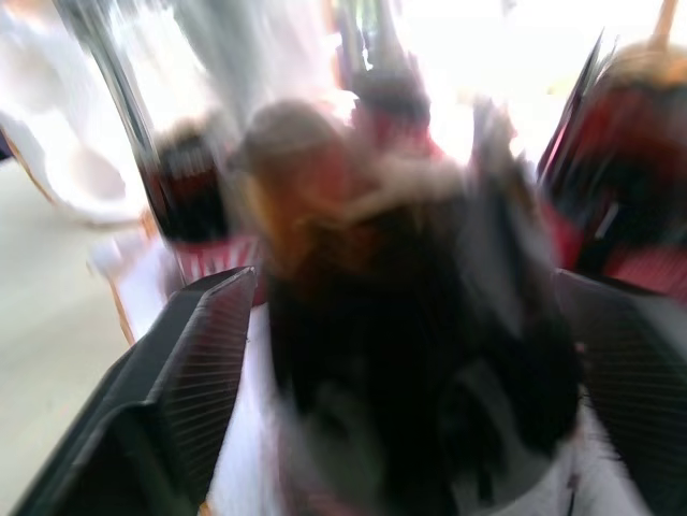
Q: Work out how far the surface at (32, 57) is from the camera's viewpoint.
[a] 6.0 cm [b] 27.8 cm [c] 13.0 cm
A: b
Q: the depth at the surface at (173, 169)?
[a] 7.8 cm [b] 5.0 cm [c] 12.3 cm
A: c
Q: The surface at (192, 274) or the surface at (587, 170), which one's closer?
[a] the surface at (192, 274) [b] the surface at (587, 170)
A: b
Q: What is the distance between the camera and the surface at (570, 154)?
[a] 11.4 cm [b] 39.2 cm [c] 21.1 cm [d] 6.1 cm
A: a
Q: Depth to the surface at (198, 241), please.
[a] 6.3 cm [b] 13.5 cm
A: b
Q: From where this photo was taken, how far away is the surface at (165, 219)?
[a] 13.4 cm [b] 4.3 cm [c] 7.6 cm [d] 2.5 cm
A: a
